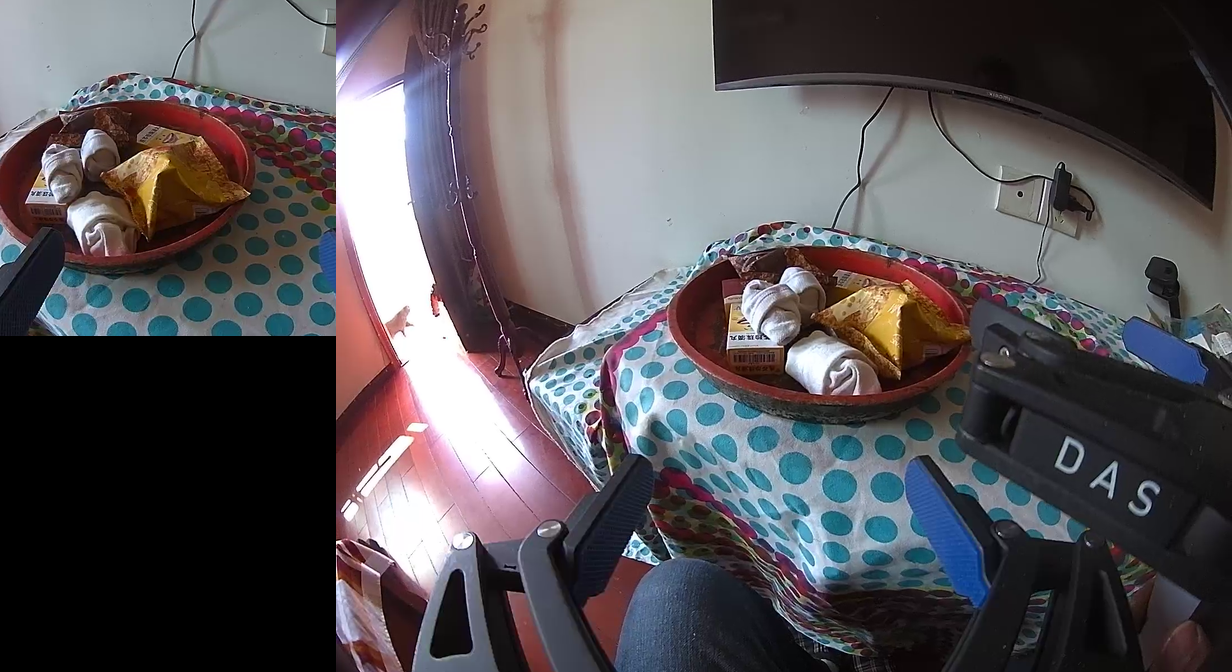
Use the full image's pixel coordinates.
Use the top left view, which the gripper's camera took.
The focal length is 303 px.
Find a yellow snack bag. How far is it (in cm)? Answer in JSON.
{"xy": [174, 183], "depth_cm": 28.3}
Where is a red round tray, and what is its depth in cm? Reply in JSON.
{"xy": [237, 148], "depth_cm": 39.5}
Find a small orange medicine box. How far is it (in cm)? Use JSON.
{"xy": [43, 202], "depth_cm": 28.8}
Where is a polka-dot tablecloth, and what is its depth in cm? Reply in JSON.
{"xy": [218, 325], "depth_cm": 21.4}
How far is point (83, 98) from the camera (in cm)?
66.6
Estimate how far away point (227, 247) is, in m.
0.287
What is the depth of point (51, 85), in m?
0.857
